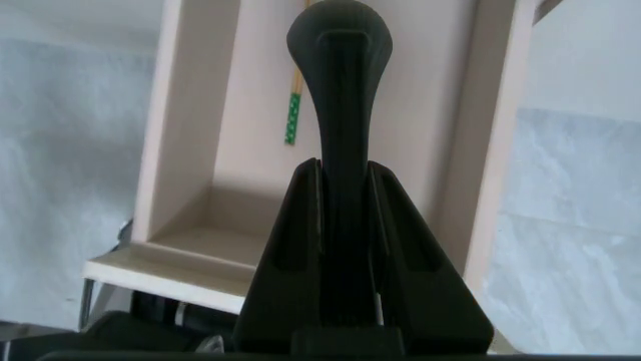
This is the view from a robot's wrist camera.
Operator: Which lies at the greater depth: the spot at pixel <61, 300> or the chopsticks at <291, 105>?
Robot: the spot at pixel <61, 300>
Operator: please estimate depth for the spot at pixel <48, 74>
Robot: 985 mm
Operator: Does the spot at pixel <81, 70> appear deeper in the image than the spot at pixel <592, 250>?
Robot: yes
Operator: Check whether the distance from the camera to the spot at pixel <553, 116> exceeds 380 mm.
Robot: yes
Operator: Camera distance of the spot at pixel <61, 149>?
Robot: 988 mm
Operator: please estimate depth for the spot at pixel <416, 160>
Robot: 463 mm
